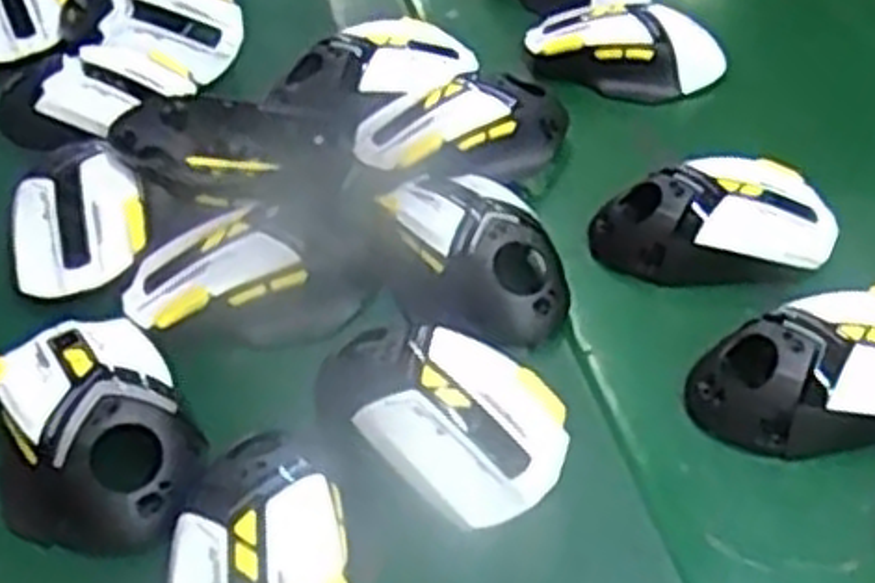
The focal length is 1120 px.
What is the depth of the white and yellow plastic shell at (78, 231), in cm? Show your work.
Endpoints: (77, 144), (77, 297)
Physical span ~ 7.4 cm
Span in the image = 297 - 144 = 153 px
Distance from the camera = focal length * physical span / span in the image = 1120 * 7.4 / 153 = 54.2 cm
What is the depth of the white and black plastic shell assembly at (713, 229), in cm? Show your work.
Endpoints: (587, 229), (839, 229)
Physical span ~ 12.6 cm
Span in the image = 839 - 587 = 252 px
Distance from the camera = focal length * physical span / span in the image = 1120 * 12.6 / 252 = 56.0 cm
